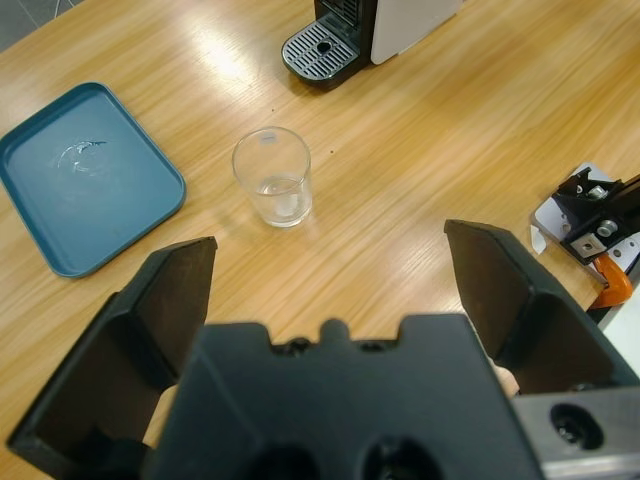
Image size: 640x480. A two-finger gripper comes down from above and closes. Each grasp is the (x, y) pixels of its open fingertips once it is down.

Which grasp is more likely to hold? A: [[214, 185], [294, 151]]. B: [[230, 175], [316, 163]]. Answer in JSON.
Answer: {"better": "B", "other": "slips"}

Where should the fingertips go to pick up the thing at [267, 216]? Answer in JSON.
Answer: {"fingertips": [[233, 186], [317, 164]]}

